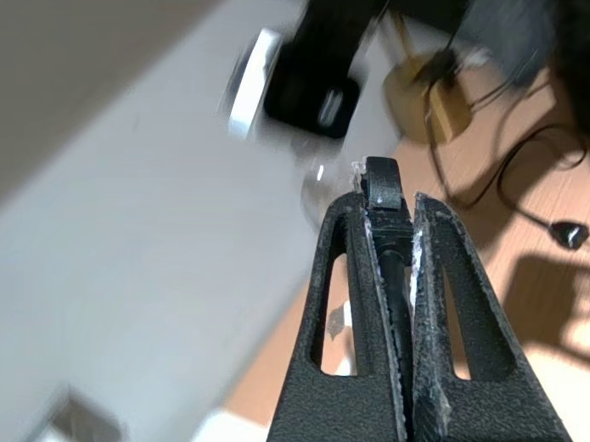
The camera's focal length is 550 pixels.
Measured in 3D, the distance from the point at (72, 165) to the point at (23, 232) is 7.6 centimeters.
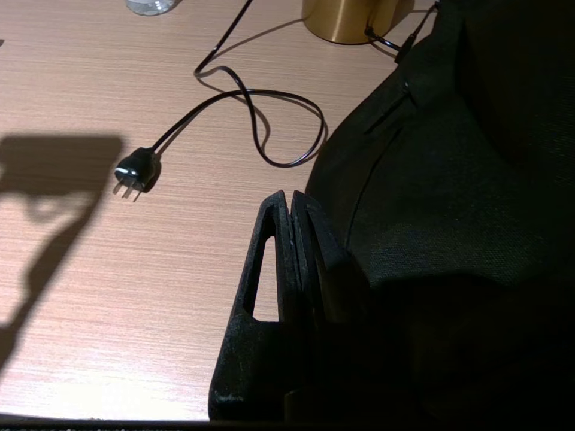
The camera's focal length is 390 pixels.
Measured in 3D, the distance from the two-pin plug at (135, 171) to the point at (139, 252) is 7.4 centimeters.
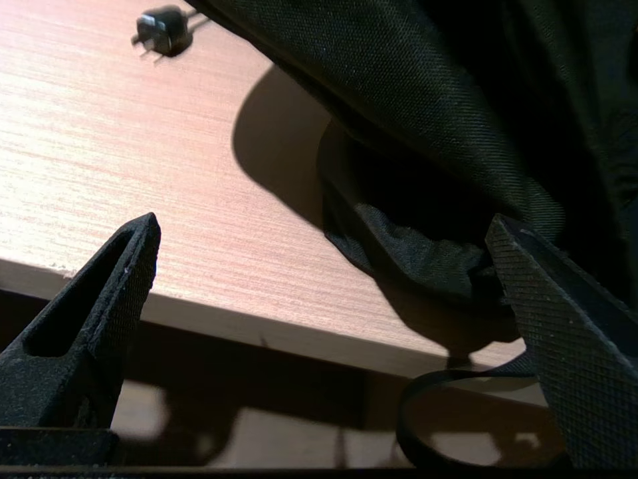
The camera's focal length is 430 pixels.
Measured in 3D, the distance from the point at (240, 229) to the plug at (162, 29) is 17.8 centimeters.
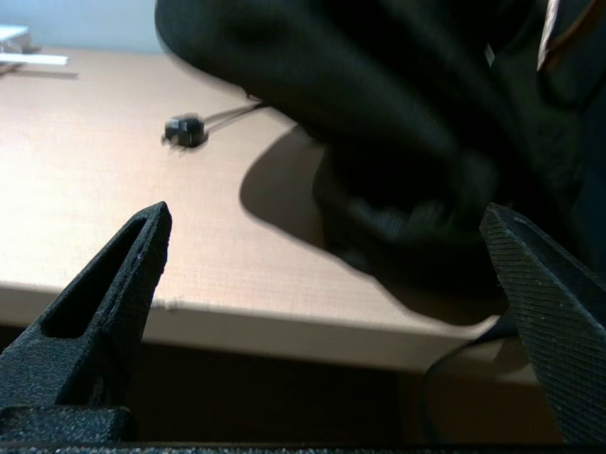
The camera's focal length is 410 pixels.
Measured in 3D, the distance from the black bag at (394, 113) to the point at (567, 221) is 11.0 centimeters.
